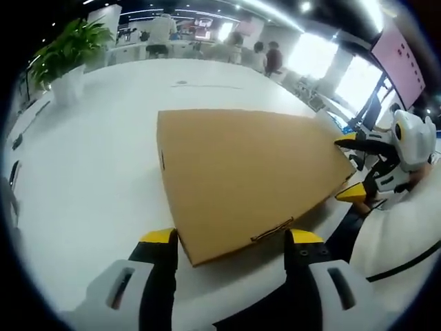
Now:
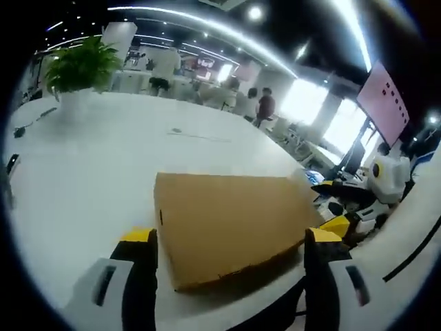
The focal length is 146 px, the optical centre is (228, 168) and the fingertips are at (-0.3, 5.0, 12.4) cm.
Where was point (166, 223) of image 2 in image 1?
[169, 167]
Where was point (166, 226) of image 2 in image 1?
[169, 171]
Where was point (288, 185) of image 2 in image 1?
[313, 125]
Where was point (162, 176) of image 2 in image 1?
[165, 113]
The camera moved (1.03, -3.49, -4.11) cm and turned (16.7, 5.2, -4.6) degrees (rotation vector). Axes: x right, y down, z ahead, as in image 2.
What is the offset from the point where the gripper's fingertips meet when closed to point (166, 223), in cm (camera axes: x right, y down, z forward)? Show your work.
Match in image 1: (169, 167)
Lens distortion: too large to triangulate
Depth ≈ 14.0 cm
Right of the camera ≈ -6.7 cm
Down from the camera ≈ 6.0 cm
Offset = (right, down, depth) − fingertips = (-6.7, 6.0, 14.0) − (-0.3, 5.0, 12.4) = (-6.4, 1.0, 1.6) cm
Between the fingers? no
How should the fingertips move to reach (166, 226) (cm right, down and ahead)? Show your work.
Match in image 1: (169, 171)
Lens distortion: too large to triangulate
Depth ≈ 13.6 cm
Right of the camera ≈ -6.6 cm
Down from the camera ≈ 6.2 cm
Offset = (right, down, depth) − fingertips = (-6.6, 6.2, 13.6) − (-0.3, 5.0, 12.4) = (-6.3, 1.2, 1.2) cm
Between the fingers? no
